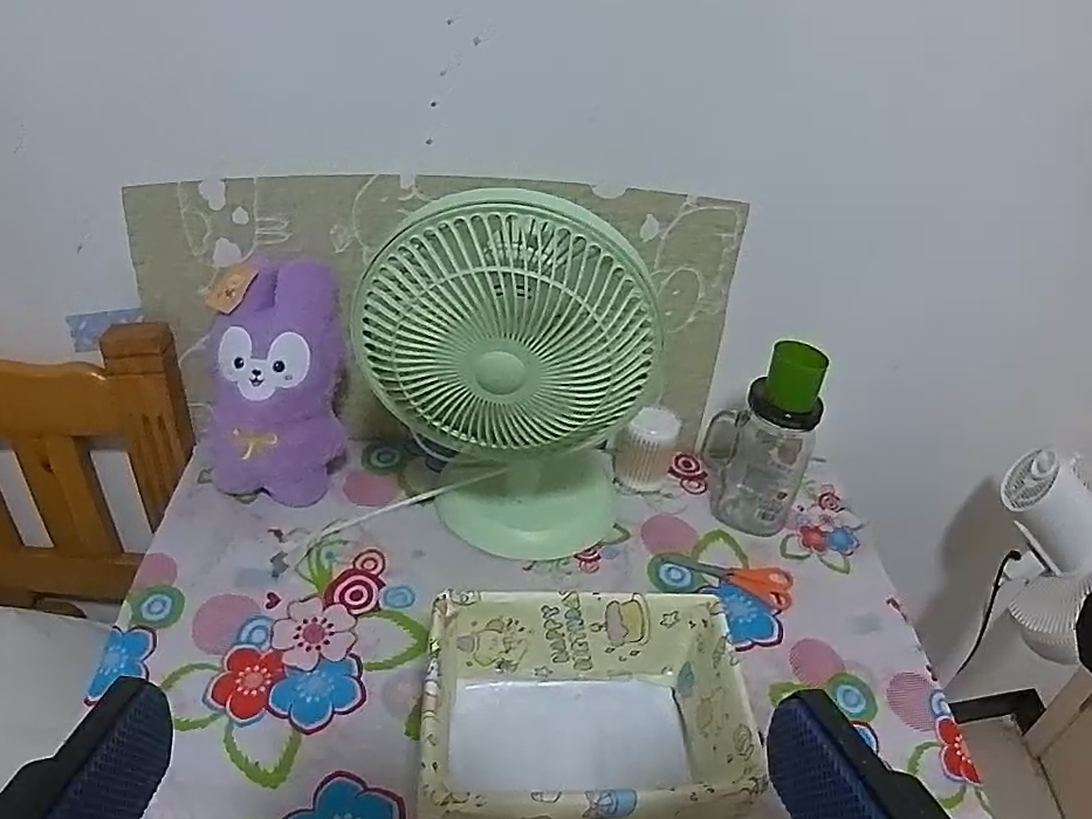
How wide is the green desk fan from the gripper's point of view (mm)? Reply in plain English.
The green desk fan: about 214 millimetres.
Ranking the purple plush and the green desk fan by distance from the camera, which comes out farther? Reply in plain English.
It's the purple plush.
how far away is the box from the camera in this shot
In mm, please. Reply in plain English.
Maybe 491 millimetres.
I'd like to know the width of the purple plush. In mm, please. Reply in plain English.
About 113 millimetres, judging by the image.
